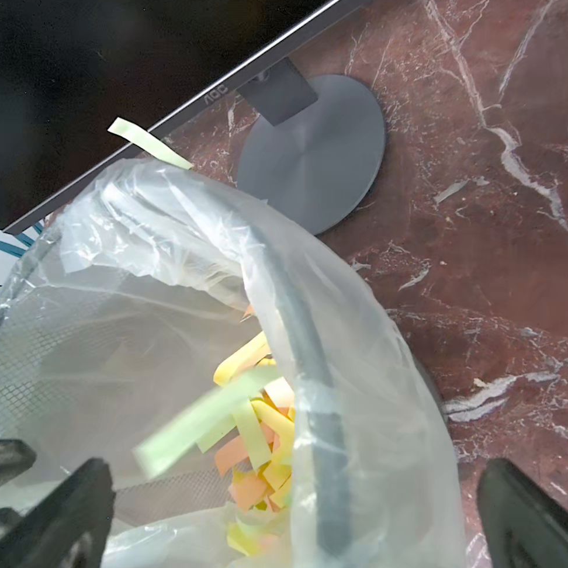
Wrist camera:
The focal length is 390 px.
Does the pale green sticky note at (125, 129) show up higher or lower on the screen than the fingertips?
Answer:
higher
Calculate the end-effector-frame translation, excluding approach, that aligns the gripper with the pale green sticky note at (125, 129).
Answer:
14.5 centimetres left and 2.7 centimetres up
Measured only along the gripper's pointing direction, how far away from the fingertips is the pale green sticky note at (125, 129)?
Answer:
27.7 centimetres
